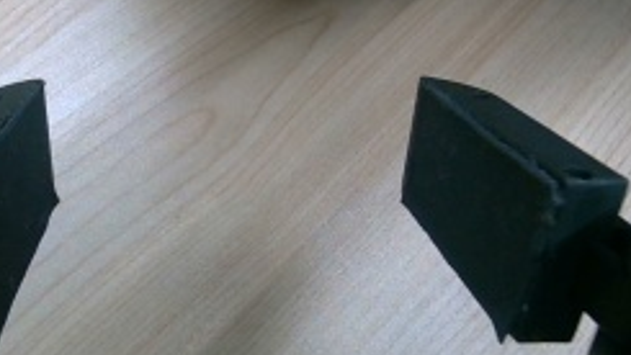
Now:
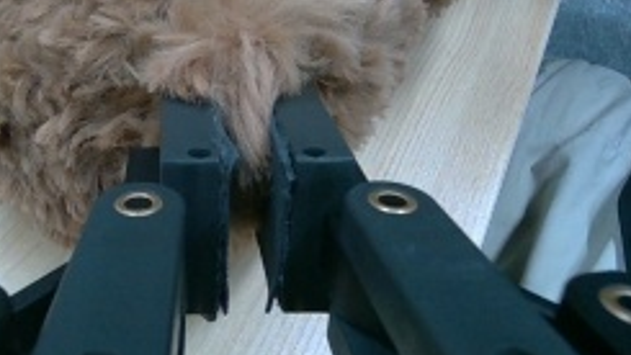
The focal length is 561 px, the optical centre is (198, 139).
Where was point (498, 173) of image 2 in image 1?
out of view
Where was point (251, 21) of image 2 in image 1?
out of view
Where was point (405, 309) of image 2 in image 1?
on the gripper
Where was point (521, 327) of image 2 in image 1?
on the gripper
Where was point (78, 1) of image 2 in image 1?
out of view
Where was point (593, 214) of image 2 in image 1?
out of view
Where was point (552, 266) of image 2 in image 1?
out of view
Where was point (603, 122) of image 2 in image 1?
out of view
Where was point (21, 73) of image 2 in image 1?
out of view
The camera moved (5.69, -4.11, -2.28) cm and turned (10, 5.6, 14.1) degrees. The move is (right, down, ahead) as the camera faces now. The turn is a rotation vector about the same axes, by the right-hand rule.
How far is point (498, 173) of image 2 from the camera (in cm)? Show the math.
Match in image 1: out of view, so can't triangulate
Estimated depth ≈ 21.0 cm
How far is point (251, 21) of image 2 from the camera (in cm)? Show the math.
Match in image 1: out of view, so can't triangulate
Estimated depth ≈ 10.0 cm
